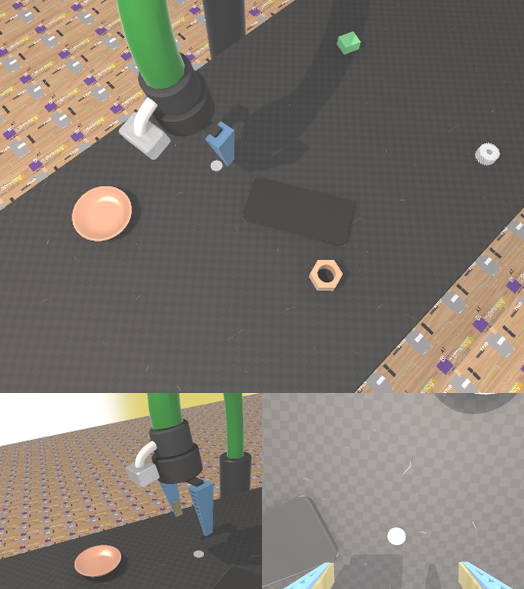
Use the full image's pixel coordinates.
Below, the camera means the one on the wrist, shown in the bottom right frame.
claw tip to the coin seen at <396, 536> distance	0.065 metres.
